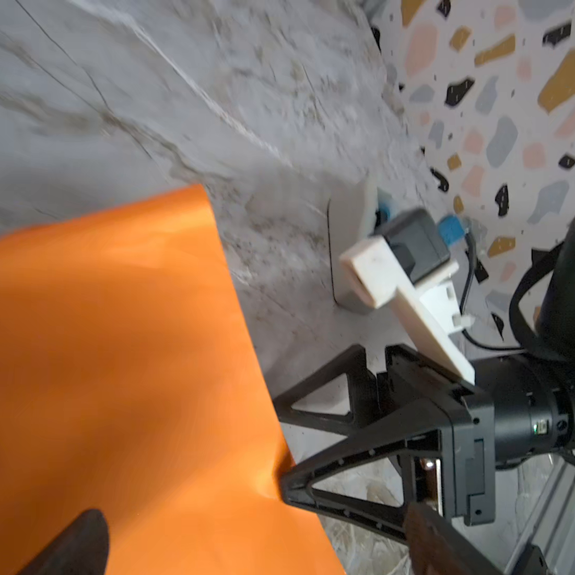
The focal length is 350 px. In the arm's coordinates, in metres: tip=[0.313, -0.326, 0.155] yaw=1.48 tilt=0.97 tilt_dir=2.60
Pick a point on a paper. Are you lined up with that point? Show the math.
Paper: pixel (61, 379)
Where the gripper would land, going straight down: (177, 506)
Error right in the picture ~ -0.050 m
Error up in the picture ~ 0.045 m
Picture right, in the arm's axes = (cos(yaw), sin(yaw)) = (cos(1.48), sin(1.48)) = (0.091, 0.996)
Picture up, in the arm's axes = (-sin(yaw), cos(yaw)) = (-0.996, 0.091)
Move = error right * picture right + error up * picture up = -0.050 * (0.091, 0.996) + 0.045 * (-0.996, 0.091) = (-0.049, -0.046) m
Goal = tip + move = (0.313, -0.326) + (-0.049, -0.046) = (0.264, -0.372) m
Length of the move = sqrt((-0.049)**2 + (-0.046)**2) = 0.067 m
Lined up (within 0.02 m)? 0.067 >= 0.02, so no
